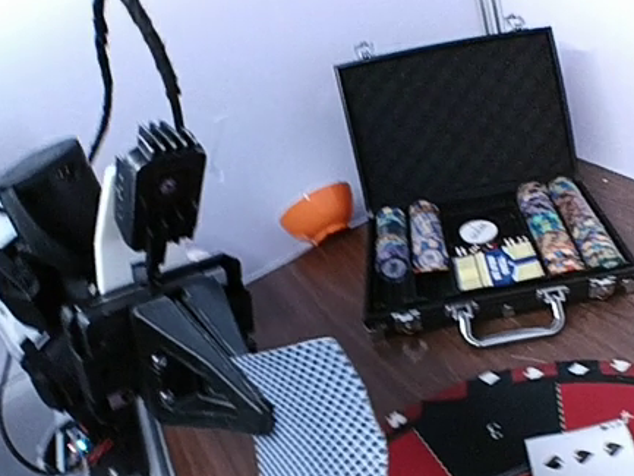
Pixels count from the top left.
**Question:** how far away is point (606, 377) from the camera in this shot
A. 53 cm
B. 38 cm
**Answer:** B. 38 cm

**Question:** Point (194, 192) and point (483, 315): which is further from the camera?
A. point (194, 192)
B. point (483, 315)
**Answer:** B. point (483, 315)

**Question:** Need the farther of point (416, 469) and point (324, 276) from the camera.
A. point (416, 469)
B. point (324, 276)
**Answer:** B. point (324, 276)

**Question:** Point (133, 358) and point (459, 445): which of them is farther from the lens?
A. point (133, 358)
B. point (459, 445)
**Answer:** B. point (459, 445)

